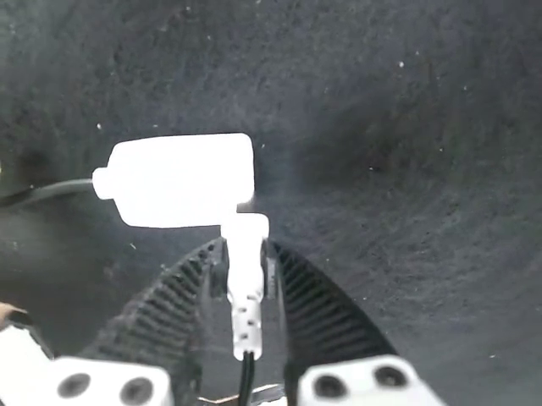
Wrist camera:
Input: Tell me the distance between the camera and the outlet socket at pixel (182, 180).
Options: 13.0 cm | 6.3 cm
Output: 13.0 cm
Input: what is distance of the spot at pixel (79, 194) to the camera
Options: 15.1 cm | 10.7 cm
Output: 15.1 cm
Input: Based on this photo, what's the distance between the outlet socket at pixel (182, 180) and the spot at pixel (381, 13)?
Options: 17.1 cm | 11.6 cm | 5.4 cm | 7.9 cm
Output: 7.9 cm
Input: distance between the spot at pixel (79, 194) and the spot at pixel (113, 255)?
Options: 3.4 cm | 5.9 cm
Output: 3.4 cm
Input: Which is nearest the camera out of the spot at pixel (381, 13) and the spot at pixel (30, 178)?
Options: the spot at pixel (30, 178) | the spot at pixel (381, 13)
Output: the spot at pixel (381, 13)
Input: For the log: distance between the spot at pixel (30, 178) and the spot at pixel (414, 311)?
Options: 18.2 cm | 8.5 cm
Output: 18.2 cm
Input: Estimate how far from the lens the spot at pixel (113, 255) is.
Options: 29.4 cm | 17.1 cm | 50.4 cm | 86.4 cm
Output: 17.1 cm
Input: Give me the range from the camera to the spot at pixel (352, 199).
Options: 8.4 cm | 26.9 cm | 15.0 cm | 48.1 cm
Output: 15.0 cm
